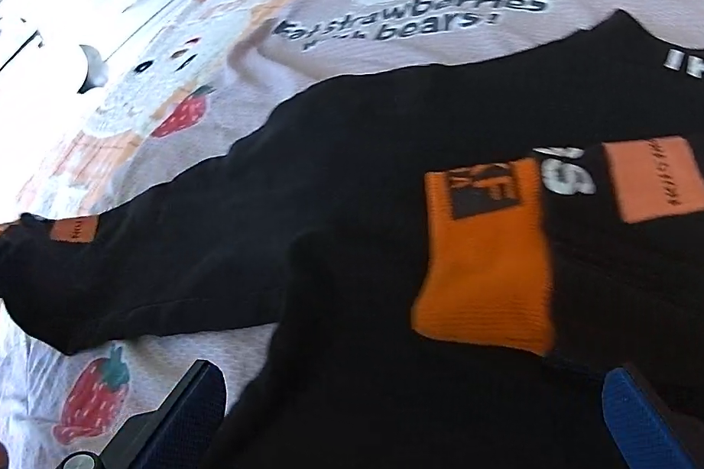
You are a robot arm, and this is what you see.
Would the orange cuff at (488,271) go between two walls 0.096 m apart? Answer yes or no. -> yes
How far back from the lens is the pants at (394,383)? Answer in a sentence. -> I can't find the pants in this picture.
Where in the image do you see the small black sweater, and how far from the camera (in m)? -> (388,210), 0.212 m
